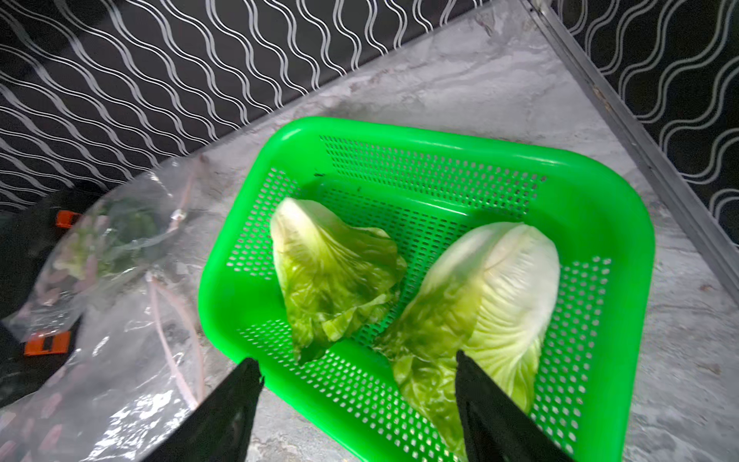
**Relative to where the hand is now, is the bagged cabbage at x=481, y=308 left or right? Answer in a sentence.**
Horizontally, the bagged cabbage at x=481, y=308 is offset from the gripper to the right.

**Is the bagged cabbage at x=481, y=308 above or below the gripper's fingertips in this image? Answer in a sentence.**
In the image, the bagged cabbage at x=481, y=308 is above the gripper's fingertips.

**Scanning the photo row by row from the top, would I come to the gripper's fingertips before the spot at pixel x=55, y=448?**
Yes.

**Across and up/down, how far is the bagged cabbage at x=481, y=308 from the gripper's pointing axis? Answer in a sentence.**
To line the gripper up with the bagged cabbage at x=481, y=308 in its own frame, it should move 9.3cm right and 5.4cm down.

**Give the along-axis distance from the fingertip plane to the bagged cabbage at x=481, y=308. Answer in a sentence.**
The along-axis distance from the fingertips to the bagged cabbage at x=481, y=308 works out to 9.0cm.

